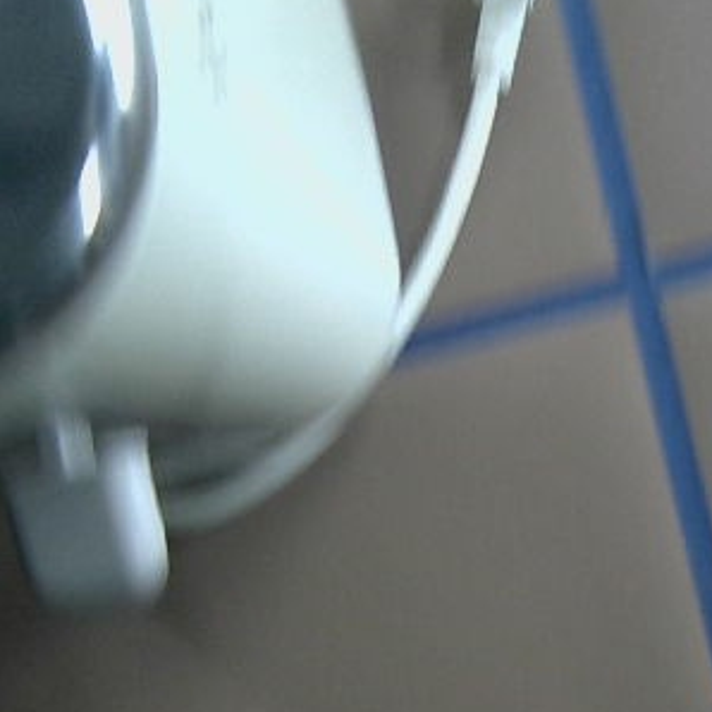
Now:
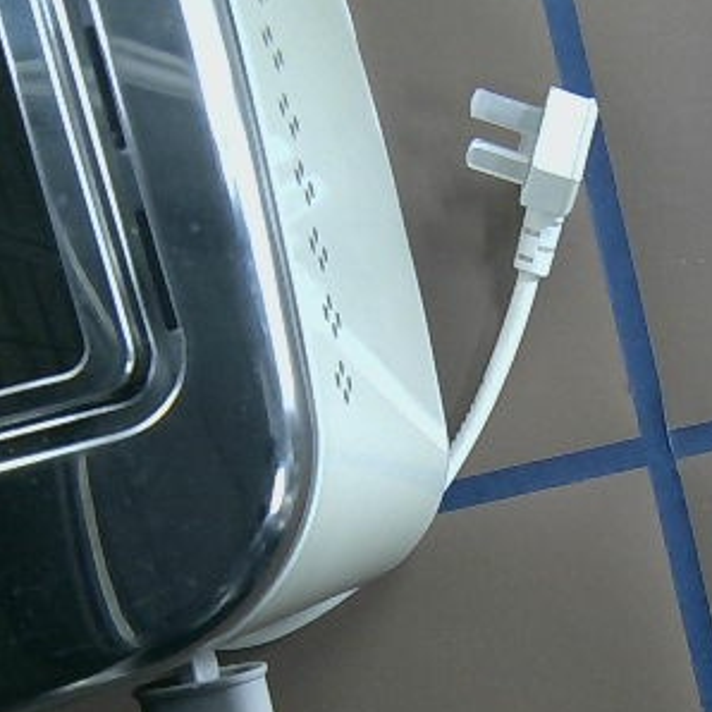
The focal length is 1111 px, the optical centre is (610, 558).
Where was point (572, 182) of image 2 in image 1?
out of view
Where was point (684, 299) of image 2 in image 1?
[662, 117]
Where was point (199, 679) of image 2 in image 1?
[67, 459]
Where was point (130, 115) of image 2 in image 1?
out of view
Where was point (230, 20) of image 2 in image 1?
out of view
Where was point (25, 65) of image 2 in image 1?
out of view
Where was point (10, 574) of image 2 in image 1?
out of view
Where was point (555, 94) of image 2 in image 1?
out of view
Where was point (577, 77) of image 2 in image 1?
out of view
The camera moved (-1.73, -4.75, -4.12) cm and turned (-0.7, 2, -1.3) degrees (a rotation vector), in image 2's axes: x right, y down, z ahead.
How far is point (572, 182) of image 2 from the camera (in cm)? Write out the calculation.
Same point in image 1: out of view, so can't triangulate
Depth by eye ≈ 33.1 cm
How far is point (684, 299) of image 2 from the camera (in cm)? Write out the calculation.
Same point in image 1: (662, 117)
Lens distortion: small
Without the rotation = (662, 117) rotated by (0.7, -2, 1.3) degrees = (634, 103)
Shift in y = 103 − 299 = -196 px
Pixels from centre = 103 − 558 = -455 px
Depth = (focal length × move down − pixels from centre × move ahead) ÷ shift = (1111 × (-4.75) − (-455) × (-4.12)) ÷ (-196) = (-5277.25 − 1874.6) ÷ (-196) = -7151.85 ÷ (-196) = 36.5 cm
